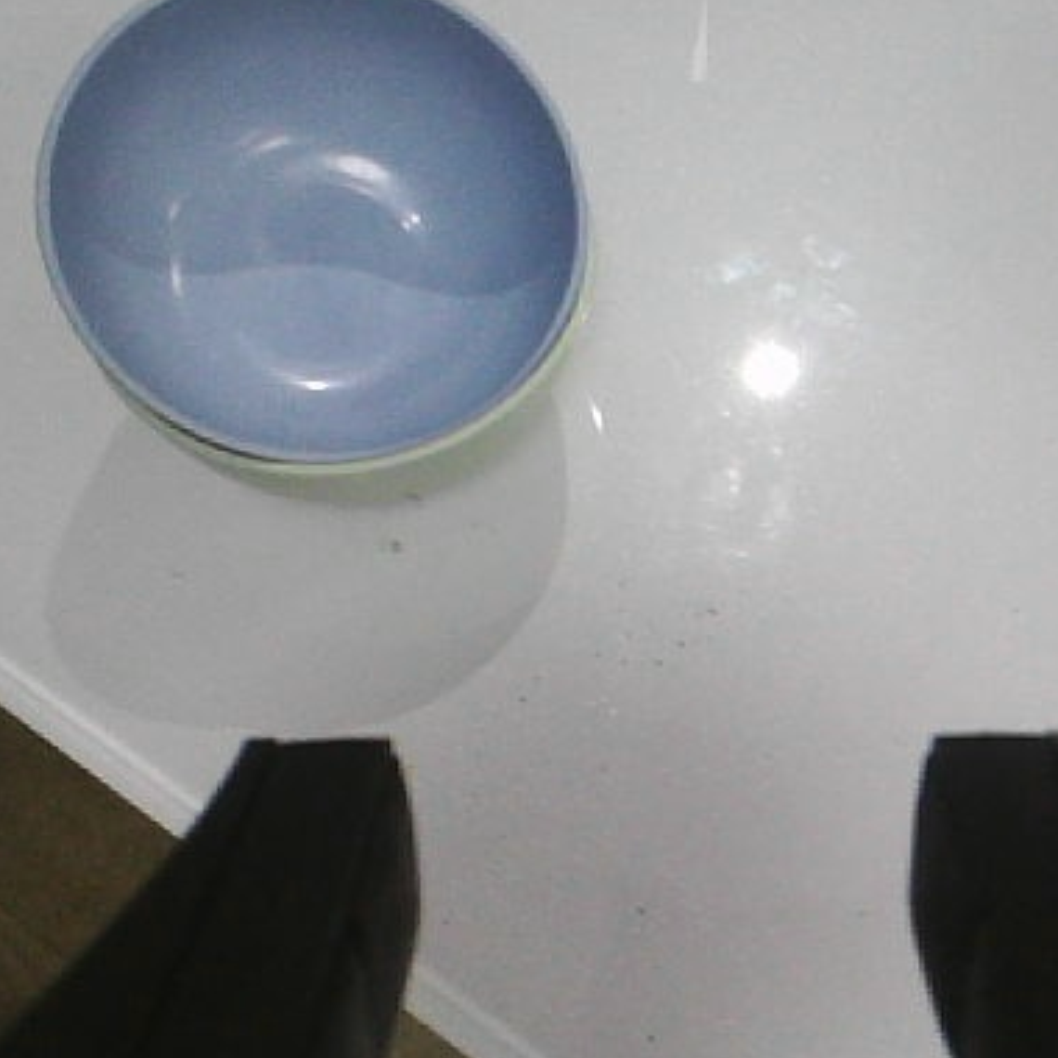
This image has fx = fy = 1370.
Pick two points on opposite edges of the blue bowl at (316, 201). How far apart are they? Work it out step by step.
Real size ≈ 13.4 cm
Edge pixels: (40, 214), (583, 214)
Apparent size = 583 − 40 = 543 px
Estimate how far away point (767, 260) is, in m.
0.436
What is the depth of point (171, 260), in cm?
38.3
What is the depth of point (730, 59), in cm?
47.7
